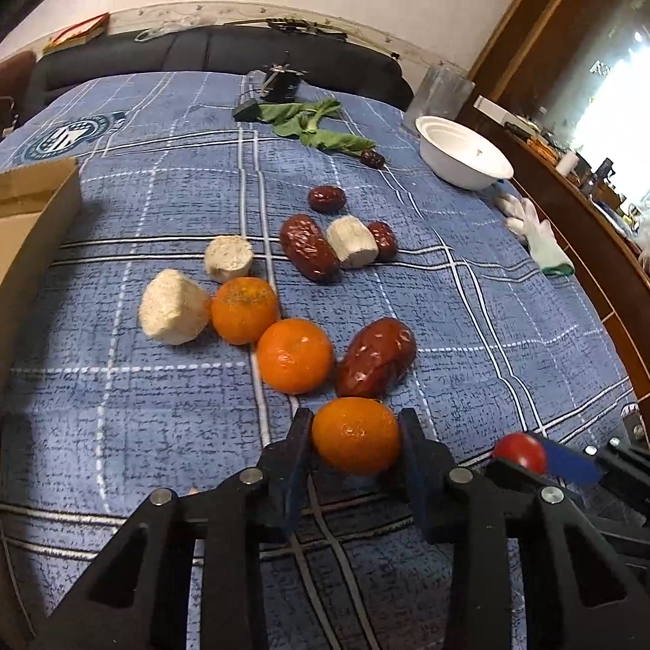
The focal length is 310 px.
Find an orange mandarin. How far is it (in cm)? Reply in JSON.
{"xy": [356, 436], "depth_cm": 10.1}
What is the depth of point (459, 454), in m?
0.146
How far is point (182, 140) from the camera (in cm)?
21.2
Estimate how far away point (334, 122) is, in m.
0.355
